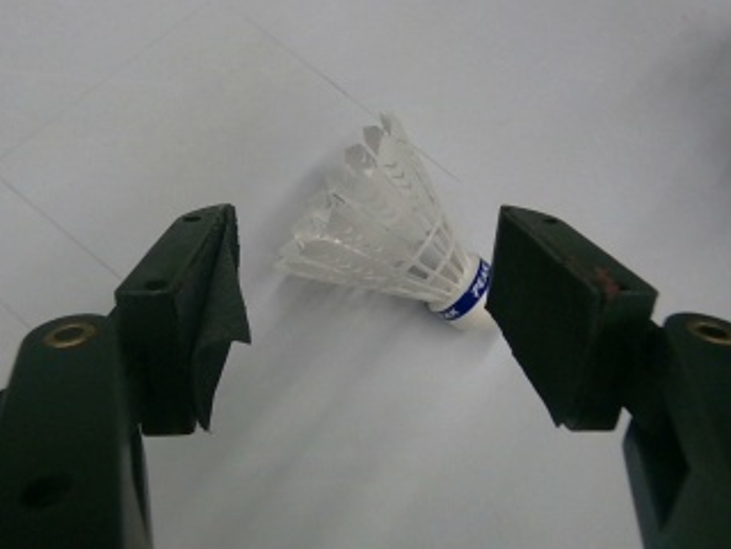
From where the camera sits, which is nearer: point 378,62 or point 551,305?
point 551,305

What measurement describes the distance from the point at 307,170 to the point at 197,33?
80 millimetres

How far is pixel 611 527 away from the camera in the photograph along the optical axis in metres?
0.180

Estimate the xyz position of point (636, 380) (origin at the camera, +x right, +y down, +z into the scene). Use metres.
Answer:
(0.043, 0.017, 0.081)

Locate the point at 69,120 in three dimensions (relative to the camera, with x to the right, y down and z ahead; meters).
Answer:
(-0.114, -0.059, 0.185)

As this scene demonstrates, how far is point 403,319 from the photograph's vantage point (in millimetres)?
188

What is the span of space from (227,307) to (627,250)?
0.190 metres

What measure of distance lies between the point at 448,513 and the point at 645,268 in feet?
0.440

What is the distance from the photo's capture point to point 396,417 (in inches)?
6.92

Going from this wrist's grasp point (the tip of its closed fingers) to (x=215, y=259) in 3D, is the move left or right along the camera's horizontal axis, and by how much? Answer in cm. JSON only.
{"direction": "left", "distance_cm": 2.9}

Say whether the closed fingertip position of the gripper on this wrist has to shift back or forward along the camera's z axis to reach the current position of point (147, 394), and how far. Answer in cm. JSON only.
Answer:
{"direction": "back", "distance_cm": 2.9}

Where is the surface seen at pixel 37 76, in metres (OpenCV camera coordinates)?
(-0.129, -0.078, 0.188)

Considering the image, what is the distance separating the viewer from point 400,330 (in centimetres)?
18.7

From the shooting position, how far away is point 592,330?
0.263ft

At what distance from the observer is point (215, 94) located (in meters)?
0.202

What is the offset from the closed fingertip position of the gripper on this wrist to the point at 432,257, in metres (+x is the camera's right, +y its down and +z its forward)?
(0.022, -0.001, 0.053)

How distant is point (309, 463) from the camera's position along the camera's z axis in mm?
164

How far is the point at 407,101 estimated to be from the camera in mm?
222

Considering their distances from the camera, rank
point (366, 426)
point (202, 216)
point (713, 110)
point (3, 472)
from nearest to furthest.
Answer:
point (3, 472) → point (202, 216) → point (366, 426) → point (713, 110)

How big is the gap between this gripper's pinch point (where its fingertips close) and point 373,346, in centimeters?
8.1

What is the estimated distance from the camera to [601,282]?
3.17 inches

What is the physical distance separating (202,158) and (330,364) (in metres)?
0.094

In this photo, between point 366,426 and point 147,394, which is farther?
point 366,426

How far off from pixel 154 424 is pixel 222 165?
132 mm

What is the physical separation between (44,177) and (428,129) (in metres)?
0.154

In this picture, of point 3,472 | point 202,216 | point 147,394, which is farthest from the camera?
point 202,216

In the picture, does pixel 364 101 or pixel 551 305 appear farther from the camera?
pixel 364 101
